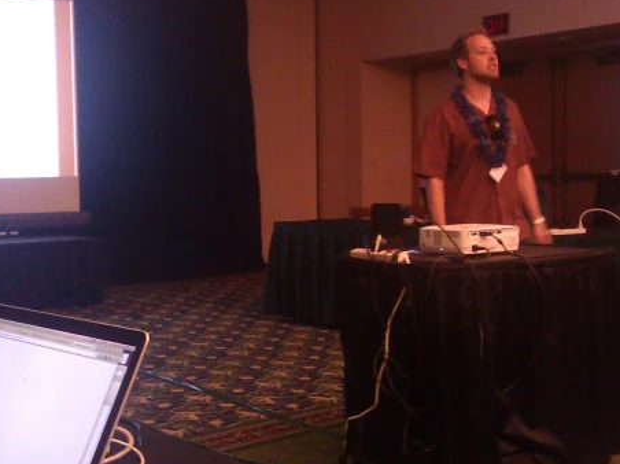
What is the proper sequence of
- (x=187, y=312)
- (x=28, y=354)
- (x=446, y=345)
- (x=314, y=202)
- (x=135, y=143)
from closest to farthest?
(x=28, y=354), (x=446, y=345), (x=187, y=312), (x=135, y=143), (x=314, y=202)

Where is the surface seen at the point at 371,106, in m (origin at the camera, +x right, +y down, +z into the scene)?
(0.58, -1.19, 8.39)

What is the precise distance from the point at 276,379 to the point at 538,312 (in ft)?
6.08

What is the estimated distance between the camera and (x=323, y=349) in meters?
4.74

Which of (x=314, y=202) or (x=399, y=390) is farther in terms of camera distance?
(x=314, y=202)

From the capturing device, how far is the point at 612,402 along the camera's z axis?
2647mm

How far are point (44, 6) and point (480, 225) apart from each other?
535 centimetres

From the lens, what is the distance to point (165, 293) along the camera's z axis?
7062 millimetres

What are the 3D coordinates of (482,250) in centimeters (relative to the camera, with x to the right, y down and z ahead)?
(47, 5, 243)

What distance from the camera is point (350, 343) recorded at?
2.60 meters

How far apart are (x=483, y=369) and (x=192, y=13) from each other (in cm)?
608

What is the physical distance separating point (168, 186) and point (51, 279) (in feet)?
6.03

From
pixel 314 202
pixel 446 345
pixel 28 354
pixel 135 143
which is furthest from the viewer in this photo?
pixel 314 202

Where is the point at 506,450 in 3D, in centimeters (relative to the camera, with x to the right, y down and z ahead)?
(53, 59, 243)

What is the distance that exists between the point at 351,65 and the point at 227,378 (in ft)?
16.6

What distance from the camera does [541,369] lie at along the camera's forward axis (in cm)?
242

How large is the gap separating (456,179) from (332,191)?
5.71 meters

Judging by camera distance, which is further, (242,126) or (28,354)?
(242,126)

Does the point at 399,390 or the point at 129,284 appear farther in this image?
the point at 129,284

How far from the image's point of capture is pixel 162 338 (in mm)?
5062

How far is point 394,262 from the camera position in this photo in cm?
243

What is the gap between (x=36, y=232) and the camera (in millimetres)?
6883

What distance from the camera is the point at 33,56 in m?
6.71
